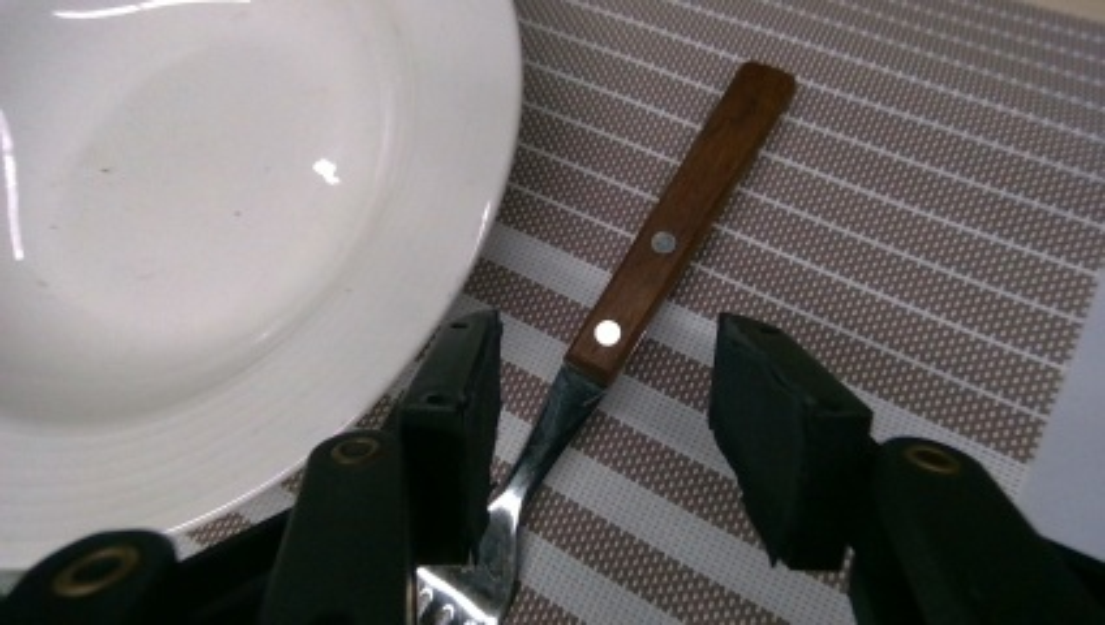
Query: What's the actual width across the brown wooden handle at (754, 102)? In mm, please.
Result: 15mm
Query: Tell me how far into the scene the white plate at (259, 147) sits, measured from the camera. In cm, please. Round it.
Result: 18cm
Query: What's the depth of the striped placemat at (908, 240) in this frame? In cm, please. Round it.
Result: 15cm
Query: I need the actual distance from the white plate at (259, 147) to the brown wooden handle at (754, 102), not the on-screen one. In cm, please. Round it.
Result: 15cm
